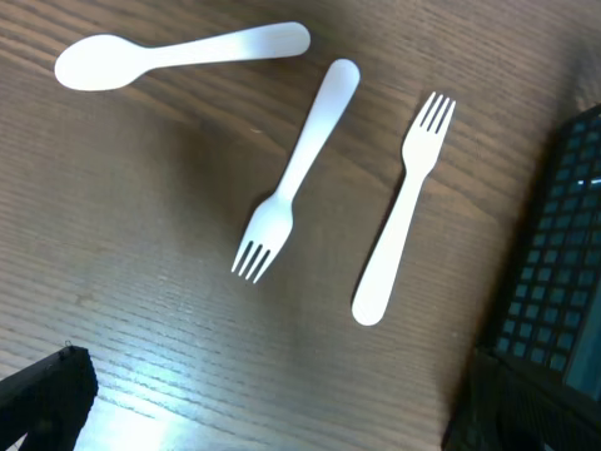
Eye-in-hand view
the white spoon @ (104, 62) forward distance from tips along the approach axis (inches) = 7.7
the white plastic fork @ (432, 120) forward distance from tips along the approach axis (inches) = 8.6
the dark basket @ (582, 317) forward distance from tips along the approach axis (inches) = 3.8
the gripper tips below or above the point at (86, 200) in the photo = below
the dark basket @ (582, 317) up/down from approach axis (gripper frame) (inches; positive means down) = +2.5
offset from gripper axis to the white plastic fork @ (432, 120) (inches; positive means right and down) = (+4.3, -0.5)
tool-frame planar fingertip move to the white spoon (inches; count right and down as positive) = (-4.2, -2.1)
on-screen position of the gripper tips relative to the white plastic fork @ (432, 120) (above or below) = below
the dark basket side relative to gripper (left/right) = right
